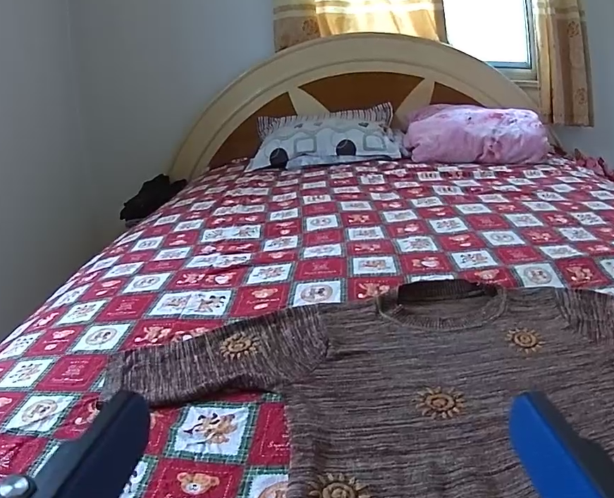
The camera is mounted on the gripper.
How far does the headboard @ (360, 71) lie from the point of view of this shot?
Looks like 1.83 m.
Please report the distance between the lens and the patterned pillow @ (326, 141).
Its depth is about 1.68 m.
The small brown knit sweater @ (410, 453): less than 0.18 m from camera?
no
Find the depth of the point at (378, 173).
The camera is 1.47 m from the point at (378, 173).
